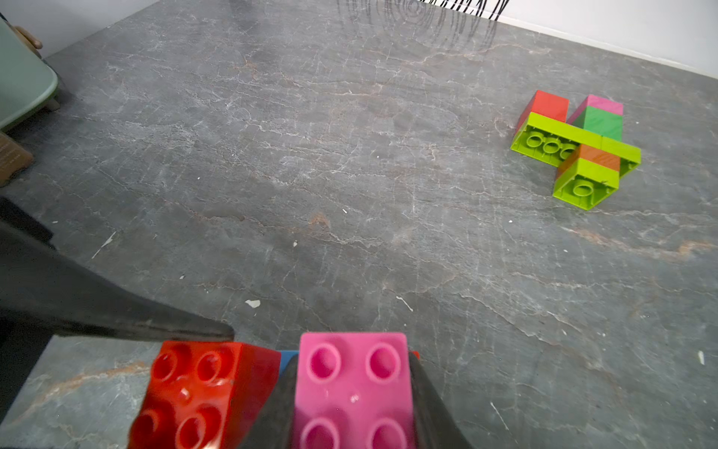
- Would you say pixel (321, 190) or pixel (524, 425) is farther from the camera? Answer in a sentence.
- Between pixel (321, 190) and pixel (524, 425), the object deeper in the scene is pixel (321, 190).
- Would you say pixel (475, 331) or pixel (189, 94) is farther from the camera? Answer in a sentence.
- Between pixel (475, 331) and pixel (189, 94), the object deeper in the scene is pixel (189, 94).
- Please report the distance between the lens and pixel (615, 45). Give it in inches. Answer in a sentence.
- Pixel (615, 45) is at a depth of 14in.
